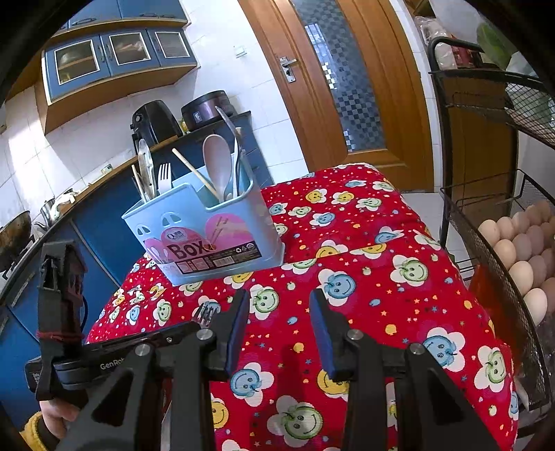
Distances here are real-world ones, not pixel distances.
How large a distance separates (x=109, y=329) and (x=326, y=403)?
0.361m

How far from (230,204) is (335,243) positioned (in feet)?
0.433

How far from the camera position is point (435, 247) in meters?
0.179

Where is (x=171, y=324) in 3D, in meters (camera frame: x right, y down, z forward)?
(-0.137, 0.106, 0.232)

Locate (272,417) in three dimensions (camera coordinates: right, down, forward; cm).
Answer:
(-0.4, 12.7, 11.4)

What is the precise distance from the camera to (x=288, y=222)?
0.338 metres

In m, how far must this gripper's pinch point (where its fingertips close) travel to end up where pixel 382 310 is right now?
0.089

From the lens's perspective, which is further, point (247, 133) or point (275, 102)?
point (247, 133)

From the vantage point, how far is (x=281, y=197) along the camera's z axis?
1.323 feet

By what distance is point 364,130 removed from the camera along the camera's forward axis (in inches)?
43.15

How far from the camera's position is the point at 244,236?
9.17 inches

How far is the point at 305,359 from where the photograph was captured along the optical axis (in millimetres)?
148

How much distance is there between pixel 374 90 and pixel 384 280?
1247 millimetres

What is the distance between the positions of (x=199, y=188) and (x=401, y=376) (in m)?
0.260

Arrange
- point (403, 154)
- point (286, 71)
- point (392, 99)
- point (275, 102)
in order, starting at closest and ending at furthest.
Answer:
point (392, 99)
point (286, 71)
point (403, 154)
point (275, 102)

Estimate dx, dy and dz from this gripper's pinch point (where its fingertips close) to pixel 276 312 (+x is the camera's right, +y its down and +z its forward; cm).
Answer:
(-0.3, 3.2, 6.7)

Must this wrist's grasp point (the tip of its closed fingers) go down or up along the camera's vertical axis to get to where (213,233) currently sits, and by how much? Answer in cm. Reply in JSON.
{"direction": "up", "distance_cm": 4.5}

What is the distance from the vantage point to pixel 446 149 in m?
0.251

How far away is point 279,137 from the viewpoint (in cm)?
133.0

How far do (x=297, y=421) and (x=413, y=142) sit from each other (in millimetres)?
1412

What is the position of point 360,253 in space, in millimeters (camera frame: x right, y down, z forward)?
(83, 12, 204)

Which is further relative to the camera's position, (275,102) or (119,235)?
(275,102)

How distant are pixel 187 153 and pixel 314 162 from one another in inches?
32.48

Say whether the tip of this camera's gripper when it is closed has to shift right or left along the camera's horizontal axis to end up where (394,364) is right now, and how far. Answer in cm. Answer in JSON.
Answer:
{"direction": "right", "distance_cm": 4.3}

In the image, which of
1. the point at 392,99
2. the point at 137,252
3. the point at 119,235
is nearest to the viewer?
the point at 119,235

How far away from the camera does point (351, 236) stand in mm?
250

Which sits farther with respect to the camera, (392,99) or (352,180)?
(392,99)
